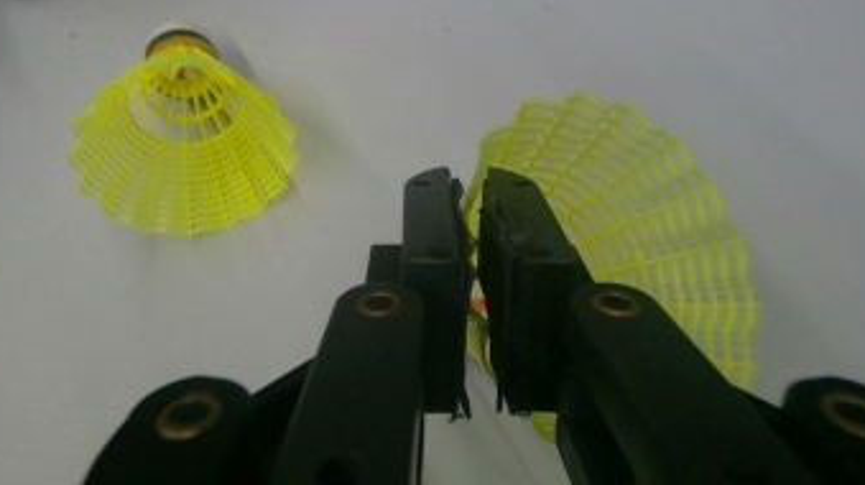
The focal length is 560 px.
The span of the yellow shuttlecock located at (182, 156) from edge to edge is 5.9 centimeters.
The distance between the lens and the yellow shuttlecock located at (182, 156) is 19.4 centimeters.
